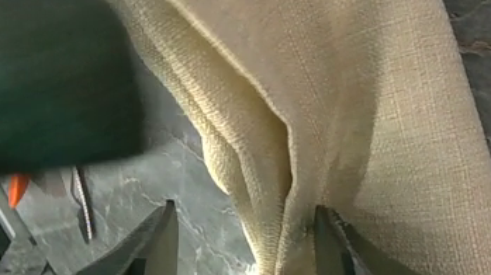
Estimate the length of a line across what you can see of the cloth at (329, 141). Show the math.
Physical size ≈ 6.4 cm
Opposite edges: (219, 186), (467, 87)
Size in the image = √((467 - 219)² + (186 - 87)²) = 267 px
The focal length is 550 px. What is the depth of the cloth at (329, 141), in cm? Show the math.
Distance = focal length × physical size / size in the image = 550 × 6.4 / 267 = 13.2 cm
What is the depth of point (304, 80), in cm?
13.1
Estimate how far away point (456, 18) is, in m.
0.135
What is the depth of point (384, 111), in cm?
13.1
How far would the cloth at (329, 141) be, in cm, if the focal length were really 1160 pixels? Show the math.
Distance = focal length × physical size / size in the image = 1160 × 6.4 / 267 = 27.8 cm
